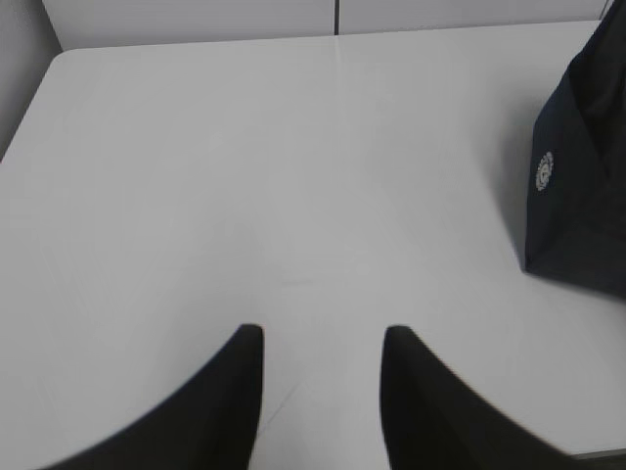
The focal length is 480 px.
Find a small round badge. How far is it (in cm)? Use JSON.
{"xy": [545, 169], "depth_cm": 41.9}
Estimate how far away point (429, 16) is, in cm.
71.0
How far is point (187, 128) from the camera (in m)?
0.554
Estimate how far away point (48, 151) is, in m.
0.527
